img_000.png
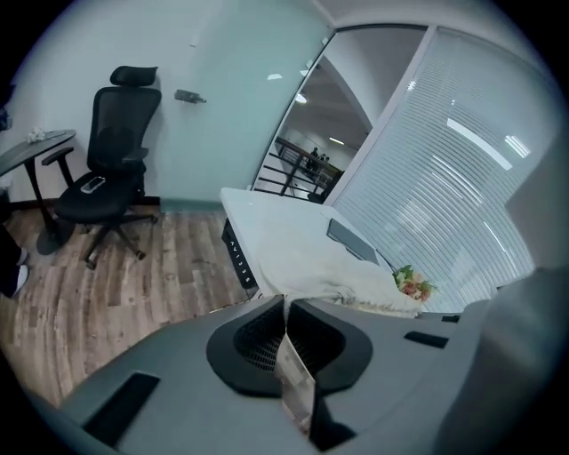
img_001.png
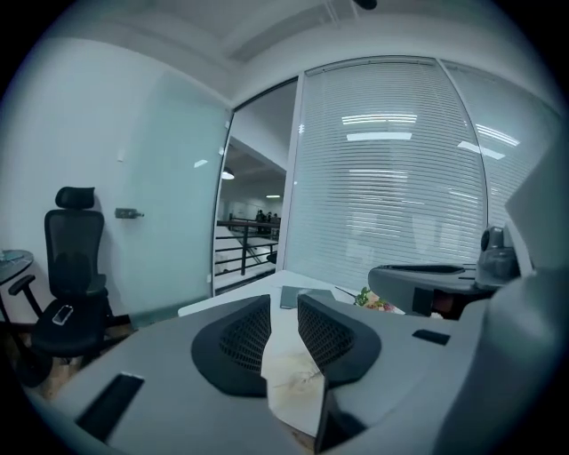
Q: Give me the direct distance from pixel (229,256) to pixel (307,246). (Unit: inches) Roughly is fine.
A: roughly 65 inches
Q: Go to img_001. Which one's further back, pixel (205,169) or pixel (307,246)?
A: pixel (205,169)
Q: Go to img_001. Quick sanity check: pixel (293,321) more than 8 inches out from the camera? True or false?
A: true
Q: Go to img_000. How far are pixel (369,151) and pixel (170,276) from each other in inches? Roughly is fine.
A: roughly 55 inches
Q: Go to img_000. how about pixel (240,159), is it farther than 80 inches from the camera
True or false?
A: false
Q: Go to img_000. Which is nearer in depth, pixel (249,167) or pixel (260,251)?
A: pixel (260,251)
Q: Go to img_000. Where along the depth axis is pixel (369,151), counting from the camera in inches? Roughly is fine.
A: roughly 22 inches
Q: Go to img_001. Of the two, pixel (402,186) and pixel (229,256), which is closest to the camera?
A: pixel (402,186)
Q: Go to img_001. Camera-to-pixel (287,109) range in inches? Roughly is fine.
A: roughly 76 inches
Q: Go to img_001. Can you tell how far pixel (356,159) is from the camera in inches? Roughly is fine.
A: roughly 24 inches
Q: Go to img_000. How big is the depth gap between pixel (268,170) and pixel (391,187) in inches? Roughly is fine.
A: roughly 53 inches
